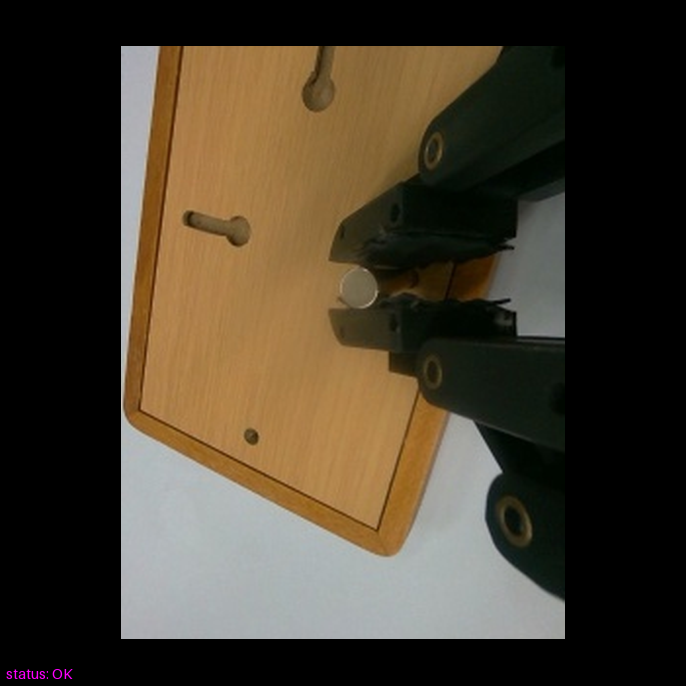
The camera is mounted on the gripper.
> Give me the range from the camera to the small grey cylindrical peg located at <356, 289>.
9.4 centimetres
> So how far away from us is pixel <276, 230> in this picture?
13.8 centimetres
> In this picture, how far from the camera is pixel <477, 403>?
6.1 centimetres
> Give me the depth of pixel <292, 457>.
15.0 centimetres
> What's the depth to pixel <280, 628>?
18.5 centimetres
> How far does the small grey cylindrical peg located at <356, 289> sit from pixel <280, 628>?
16.4 centimetres
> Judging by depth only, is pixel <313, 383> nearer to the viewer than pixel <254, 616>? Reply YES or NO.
YES
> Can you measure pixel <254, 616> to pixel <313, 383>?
12.1 centimetres
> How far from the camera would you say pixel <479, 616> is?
14.5 centimetres
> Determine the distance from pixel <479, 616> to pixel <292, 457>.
8.3 centimetres
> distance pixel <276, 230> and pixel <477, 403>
9.8 centimetres
